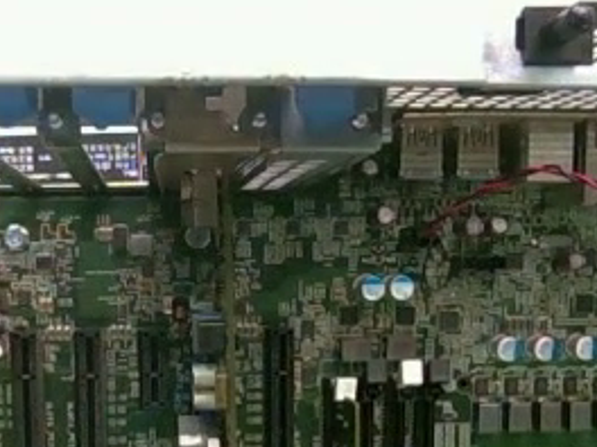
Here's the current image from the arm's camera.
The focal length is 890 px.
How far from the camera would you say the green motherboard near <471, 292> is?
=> ~302 mm
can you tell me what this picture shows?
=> it's a view of the inside of a computer, with green circuit boards full of small parts next to a pale metal case edge.
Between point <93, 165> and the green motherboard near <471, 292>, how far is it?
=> ~140 mm
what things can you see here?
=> there are green circuit boards, dark slots, round capacitors, metal ports, a red wire and a pale metal case edge with a black piece on it.
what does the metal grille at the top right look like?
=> it has a pattern of rows of small openings separated by thin metal strips.
